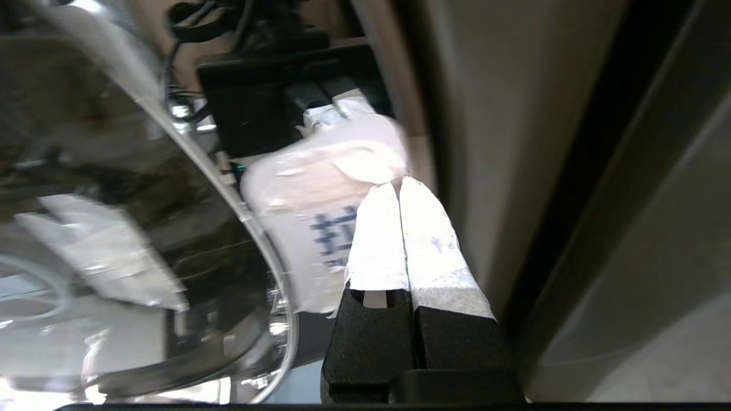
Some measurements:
- Pixel [570, 360] and pixel [691, 145]: which of them is farther from the lens?
[a] pixel [691, 145] [b] pixel [570, 360]
- b
- Pixel [583, 333] and pixel [691, 89]: which of them is farther from the lens?
[a] pixel [691, 89] [b] pixel [583, 333]
- b
- Pixel [601, 329] and pixel [649, 173]: which of them is farther from the lens?
[a] pixel [601, 329] [b] pixel [649, 173]
- a
